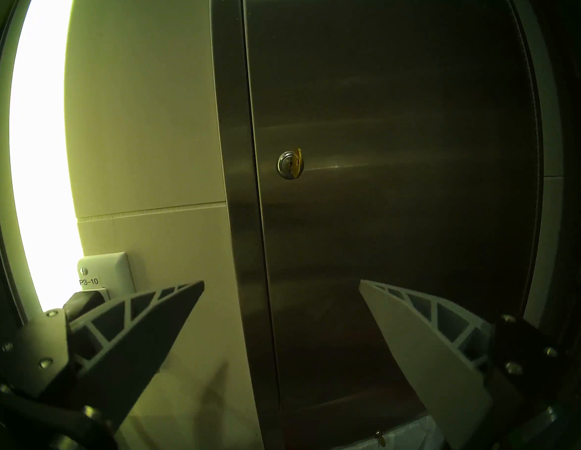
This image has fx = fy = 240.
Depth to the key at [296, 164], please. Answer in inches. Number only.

7.6

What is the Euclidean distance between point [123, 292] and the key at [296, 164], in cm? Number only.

17.7

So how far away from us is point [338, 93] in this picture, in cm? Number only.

18.9

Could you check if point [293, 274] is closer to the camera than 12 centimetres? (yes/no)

No

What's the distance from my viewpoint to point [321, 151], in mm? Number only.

195

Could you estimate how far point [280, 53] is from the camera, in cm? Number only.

17.2

